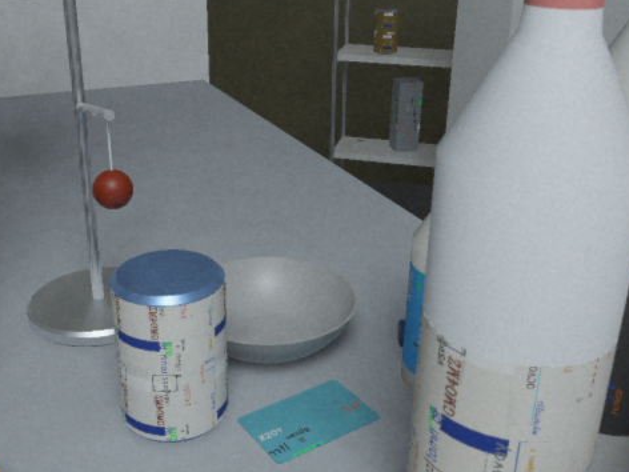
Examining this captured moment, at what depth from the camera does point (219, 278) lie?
18.84 inches

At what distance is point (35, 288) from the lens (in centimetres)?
68.2

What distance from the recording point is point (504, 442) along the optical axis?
334 mm

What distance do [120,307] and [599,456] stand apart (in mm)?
305

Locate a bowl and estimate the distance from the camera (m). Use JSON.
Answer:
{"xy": [284, 307], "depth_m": 0.650}

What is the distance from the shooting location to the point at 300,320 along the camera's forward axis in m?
0.636

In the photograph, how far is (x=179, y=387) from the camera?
0.476 meters

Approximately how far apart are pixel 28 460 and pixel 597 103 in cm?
39.7

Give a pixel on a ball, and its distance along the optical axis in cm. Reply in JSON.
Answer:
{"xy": [112, 190], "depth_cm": 49.5}

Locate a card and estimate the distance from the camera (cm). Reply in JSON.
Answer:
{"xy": [307, 420], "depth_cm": 52.2}

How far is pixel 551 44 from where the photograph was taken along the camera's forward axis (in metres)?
0.289

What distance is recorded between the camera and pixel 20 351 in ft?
1.931

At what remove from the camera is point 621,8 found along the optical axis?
58.50 inches

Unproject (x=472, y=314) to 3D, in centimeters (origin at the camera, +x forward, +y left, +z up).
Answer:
(31.9, -6.6, -3.3)

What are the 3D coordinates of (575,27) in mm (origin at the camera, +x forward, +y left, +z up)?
(287, -99, 79)
